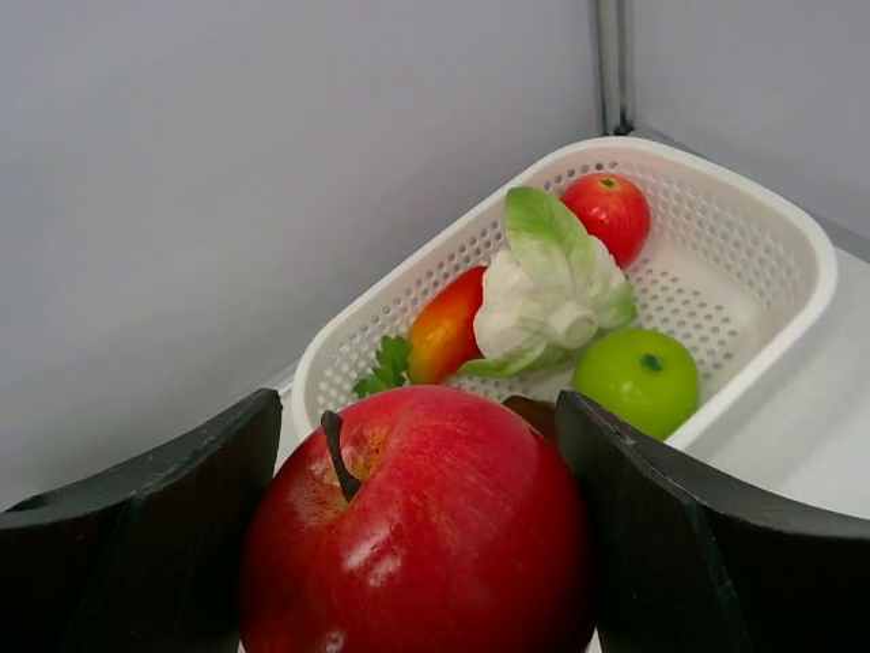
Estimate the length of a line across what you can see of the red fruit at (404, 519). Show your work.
Real size ≈ 6.7 cm
Edge pixels: (253, 519), (586, 519)
Size in the image = 586 - 253 = 333 px
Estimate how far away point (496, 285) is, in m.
0.367
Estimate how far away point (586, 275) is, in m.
0.365
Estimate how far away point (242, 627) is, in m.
0.097
